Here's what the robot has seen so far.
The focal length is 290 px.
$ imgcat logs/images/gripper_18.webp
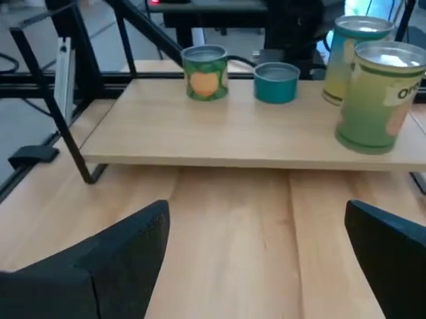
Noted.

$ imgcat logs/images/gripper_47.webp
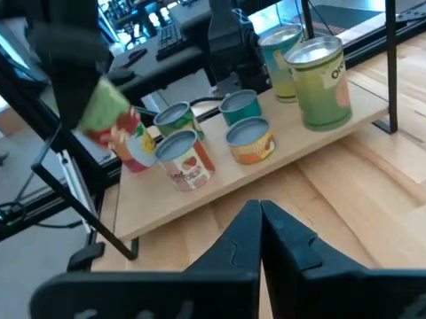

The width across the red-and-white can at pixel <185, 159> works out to 56mm.
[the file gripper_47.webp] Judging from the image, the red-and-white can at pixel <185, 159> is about 84mm long.
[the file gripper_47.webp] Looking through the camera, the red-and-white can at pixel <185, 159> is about 367mm away.
